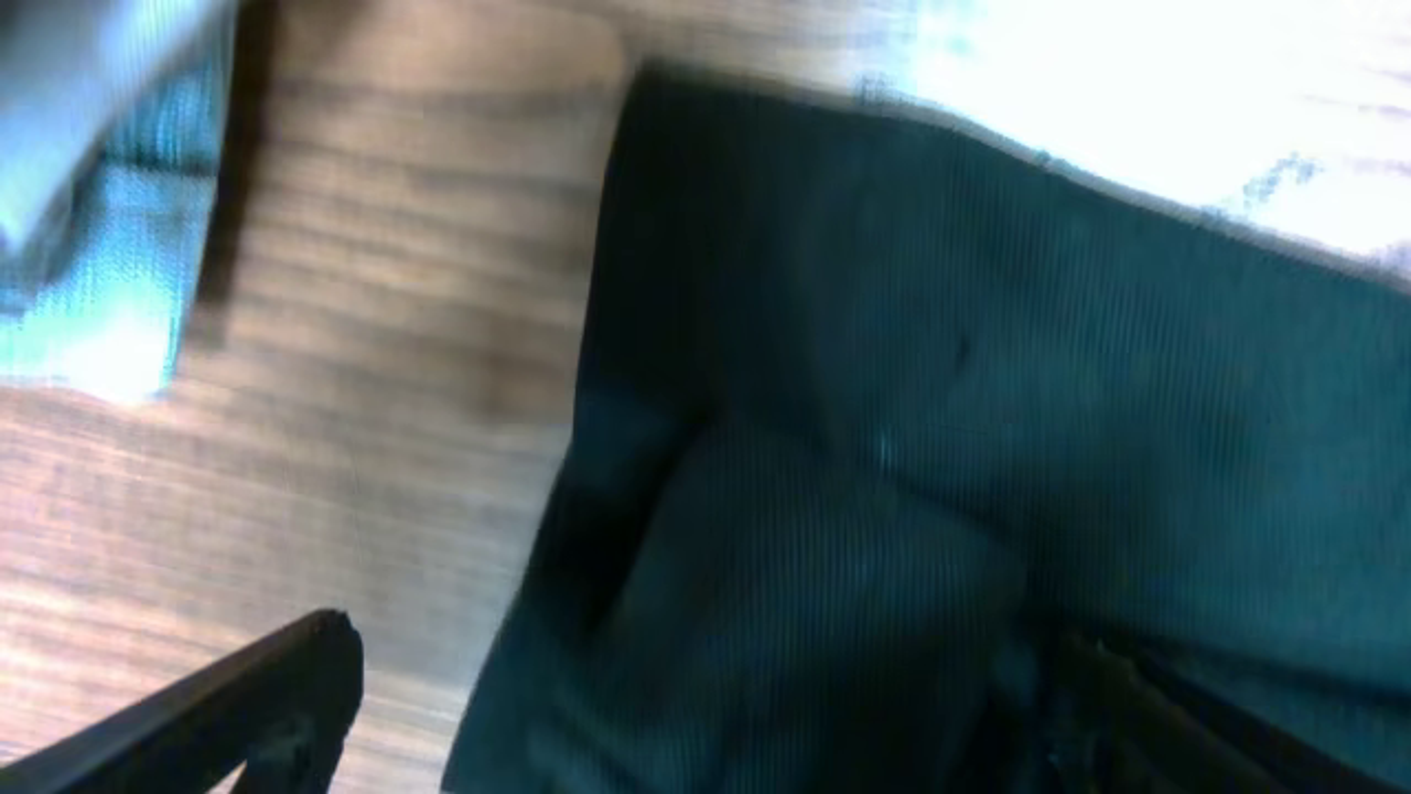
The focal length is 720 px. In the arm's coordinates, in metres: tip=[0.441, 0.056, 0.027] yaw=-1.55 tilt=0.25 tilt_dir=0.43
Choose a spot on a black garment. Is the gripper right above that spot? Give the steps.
Black garment: at (982, 409)
Going straight down, the gripper lands at: (711, 597)
Error right in the picture ~ 0.041 m
Error up in the picture ~ 0.028 m
Picture right, in the arm's axes = (cos(yaw), sin(yaw)) = (cos(-1.55), sin(-1.55)) = (0.021, -1.000)
Picture up, in the arm's axes = (-sin(yaw), cos(yaw)) = (1.000, 0.021)
Move = error right * picture right + error up * picture up = 0.041 * (0.021, -1.000) + 0.028 * (1.000, 0.021) = (0.029, -0.040) m
New position = tip + move = (0.441, 0.056) + (0.029, -0.040) = (0.470, 0.016) m
Length of the move = sqrt(0.029**2 + (-0.040)**2) = 0.049 m
Lined up (within 0.02 m)? 0.049 >= 0.02, so no
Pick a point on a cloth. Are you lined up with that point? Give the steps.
Cloth: at (100, 279)
Going straight down, the gripper lands at: (711, 597)
Error right in the picture ~ -0.085 m
Error up in the picture ~ 0.048 m
Picture right, in the arm's axes = (cos(yaw), sin(yaw)) = (cos(-1.55), sin(-1.55)) = (0.021, -1.000)
Picture up, in the arm's axes = (-sin(yaw), cos(yaw)) = (1.000, 0.021)
Move = error right * picture right + error up * picture up = -0.085 * (0.021, -1.000) + 0.048 * (1.000, 0.021) = (0.046, 0.086) m
New position = tip + move = (0.441, 0.056) + (0.046, 0.086) = (0.487, 0.142) m
Length of the move = sqrt(0.046**2 + 0.086**2) = 0.098 m
Lined up (within 0.02 m)? 0.098 >= 0.02, so no
